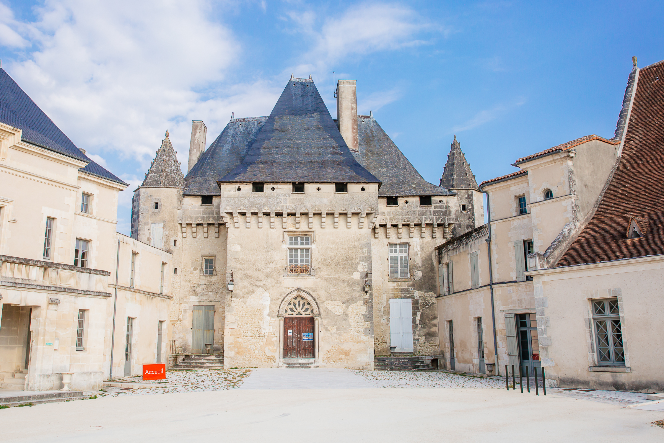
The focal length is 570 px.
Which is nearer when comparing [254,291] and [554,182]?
[554,182]

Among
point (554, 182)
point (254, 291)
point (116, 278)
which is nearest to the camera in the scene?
point (554, 182)

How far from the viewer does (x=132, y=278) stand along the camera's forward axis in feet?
67.8

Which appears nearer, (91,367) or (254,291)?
(91,367)

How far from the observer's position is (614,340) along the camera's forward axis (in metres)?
13.3

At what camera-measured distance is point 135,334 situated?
67.6 feet

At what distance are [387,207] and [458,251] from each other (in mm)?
4775

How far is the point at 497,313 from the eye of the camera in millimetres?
18563

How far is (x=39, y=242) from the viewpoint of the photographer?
1506cm

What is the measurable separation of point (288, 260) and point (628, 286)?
13.4 meters

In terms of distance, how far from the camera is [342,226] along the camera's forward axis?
23.6 metres

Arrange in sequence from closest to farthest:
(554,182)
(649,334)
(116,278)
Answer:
(649,334)
(554,182)
(116,278)

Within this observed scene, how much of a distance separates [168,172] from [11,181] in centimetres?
1094

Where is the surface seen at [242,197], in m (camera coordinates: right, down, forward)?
(-3.65, -0.99, 23.17)

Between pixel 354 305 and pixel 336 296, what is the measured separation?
83 centimetres

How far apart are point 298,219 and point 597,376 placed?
1305 cm

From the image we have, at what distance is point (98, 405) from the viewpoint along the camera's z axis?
11.4 metres

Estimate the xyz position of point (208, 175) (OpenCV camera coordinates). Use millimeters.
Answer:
(-5815, -2148, 26594)

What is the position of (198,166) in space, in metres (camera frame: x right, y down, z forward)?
(-6.53, -2.68, 27.58)

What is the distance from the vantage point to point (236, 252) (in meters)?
23.1

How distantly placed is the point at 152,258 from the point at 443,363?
41.5 ft

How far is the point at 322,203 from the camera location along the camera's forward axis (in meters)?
23.4
